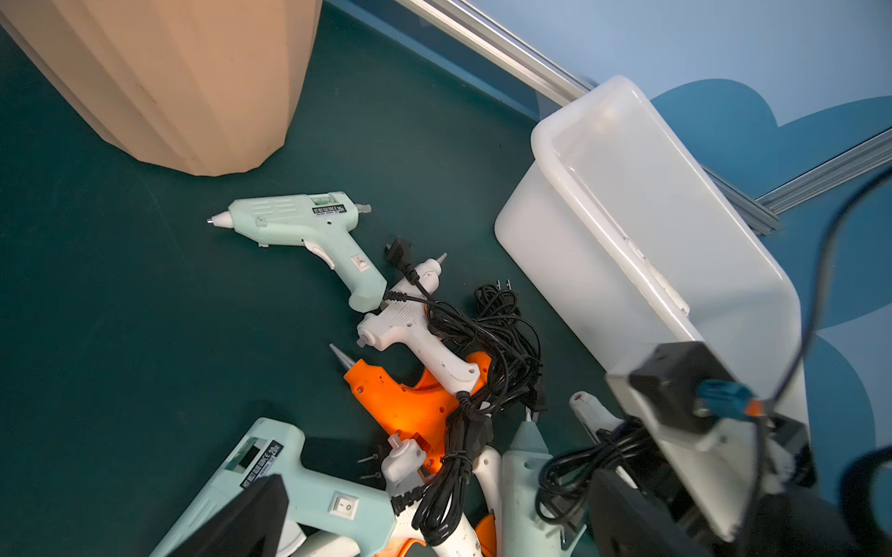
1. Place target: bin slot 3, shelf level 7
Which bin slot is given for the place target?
The place target is bin slot 3.
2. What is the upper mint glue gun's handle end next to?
It is next to a white glue gun with a black cord.
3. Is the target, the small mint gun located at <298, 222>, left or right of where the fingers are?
Left
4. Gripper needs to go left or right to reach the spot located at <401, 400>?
Left
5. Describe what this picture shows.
Several mint, white and orange glue guns with black cords lie on a dark green surface near an open white plastic bin and a beige container.
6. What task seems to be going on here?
Sorting or picking up glue guns
